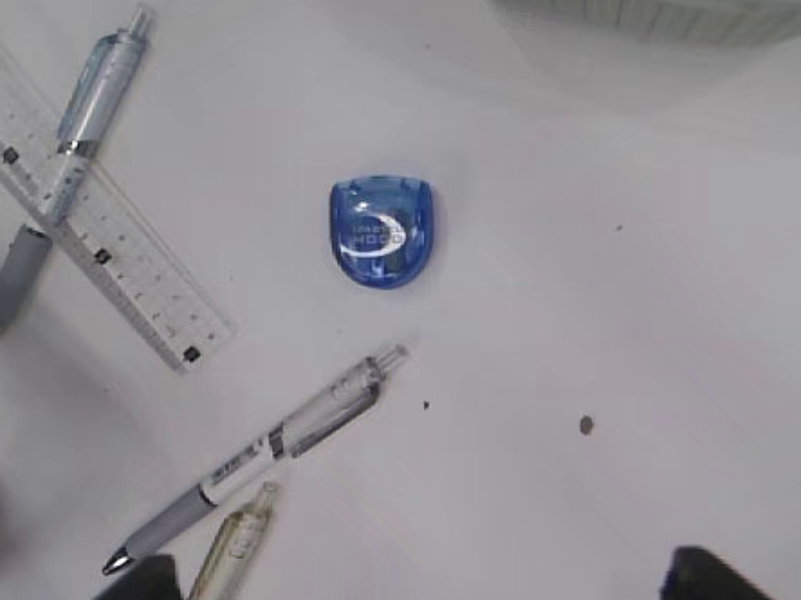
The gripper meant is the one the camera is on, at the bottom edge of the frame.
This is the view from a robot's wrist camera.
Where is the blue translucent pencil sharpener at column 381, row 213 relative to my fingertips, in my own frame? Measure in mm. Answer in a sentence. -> In the end effector's own frame, reaching the blue translucent pencil sharpener at column 381, row 213 takes a move of 8 millimetres left, 1 millimetre up and 213 millimetres forward.
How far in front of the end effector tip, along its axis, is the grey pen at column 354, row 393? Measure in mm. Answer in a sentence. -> The axial distance from the jaws to the grey pen at column 354, row 393 is 203 millimetres.
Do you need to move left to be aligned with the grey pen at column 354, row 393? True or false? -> true
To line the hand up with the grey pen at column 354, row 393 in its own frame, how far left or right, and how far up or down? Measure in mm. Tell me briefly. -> Go 19 millimetres left and 65 millimetres down.
